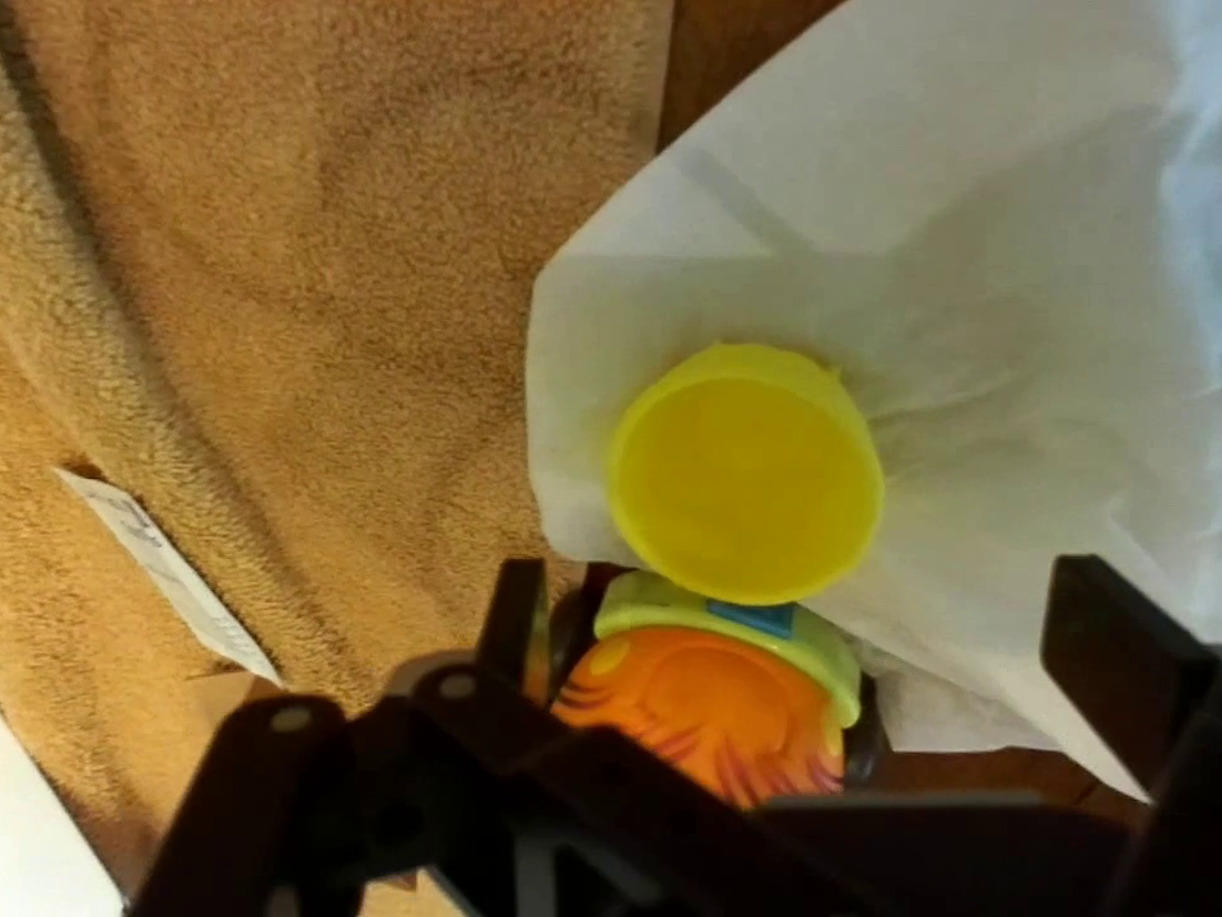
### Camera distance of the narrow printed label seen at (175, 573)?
The depth is 11.2 inches.

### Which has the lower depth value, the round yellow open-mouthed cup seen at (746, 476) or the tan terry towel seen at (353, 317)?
Looks like the round yellow open-mouthed cup.

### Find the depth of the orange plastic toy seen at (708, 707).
Around 9.0 inches.

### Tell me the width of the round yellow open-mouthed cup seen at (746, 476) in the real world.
It measures about 2.4 inches.

